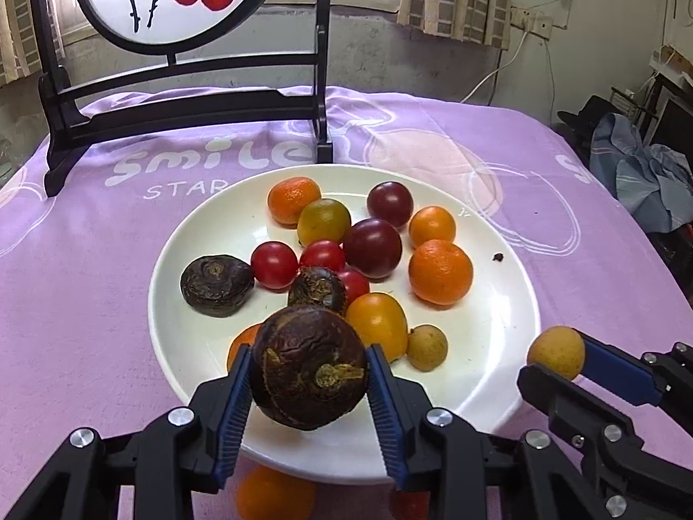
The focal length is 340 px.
Find the distance between the white plate near (492, 329) and the camera. [cm] A rough figure will do. roughly 20 cm
To grasp the red tomato near (275, 264), what opening width is needed in cm? A rough figure will do. roughly 3 cm
Compared to 6 cm, is the dark brown wrinkled passion fruit near (308, 356) wider? no
